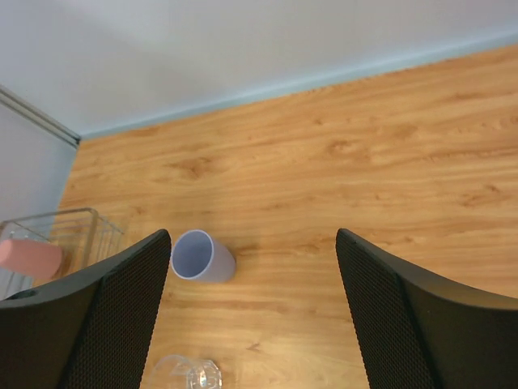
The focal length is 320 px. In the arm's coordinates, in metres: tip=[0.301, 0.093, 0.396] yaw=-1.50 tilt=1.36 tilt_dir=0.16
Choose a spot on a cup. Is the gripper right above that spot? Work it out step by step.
Cup: pixel (200, 258)
Going straight down, the gripper lands at: (354, 316)
Error right in the image ≈ -0.238 m
Error up in the image ≈ 0.098 m
Image right, in the arm's axes = (cos(yaw), sin(yaw)) = (cos(-1.50), sin(-1.50)) = (0.071, -0.997)
Image up, in the arm's axes = (-sin(yaw), cos(yaw)) = (0.997, 0.071)
Move = error right × image right + error up × image up = -0.238 × (0.071, -0.997) + 0.098 × (0.997, 0.071) = (0.081, 0.244) m
New position = tip + move = (0.301, 0.093) + (0.081, 0.244) = (0.382, 0.337) m
Distance to move = √(0.081² + 0.244²) = 0.257 m
Lined up (within 0.02 m)? 0.257 ≥ 0.02, so no
